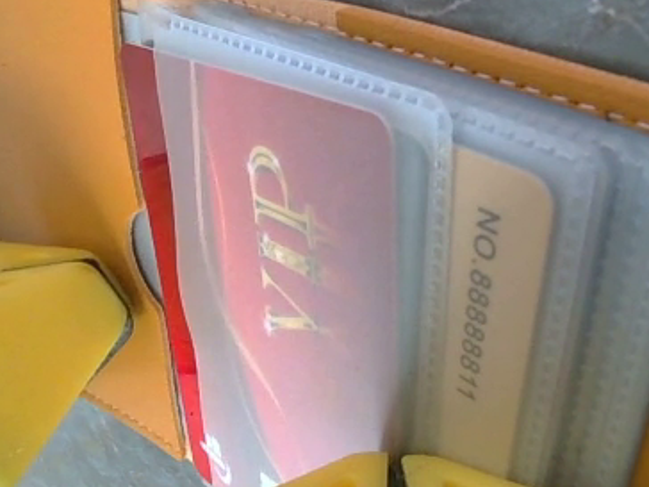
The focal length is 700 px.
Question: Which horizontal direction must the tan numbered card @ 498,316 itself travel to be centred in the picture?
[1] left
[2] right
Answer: [1]

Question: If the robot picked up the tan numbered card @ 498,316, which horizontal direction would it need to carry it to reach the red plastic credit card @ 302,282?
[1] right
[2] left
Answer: [2]

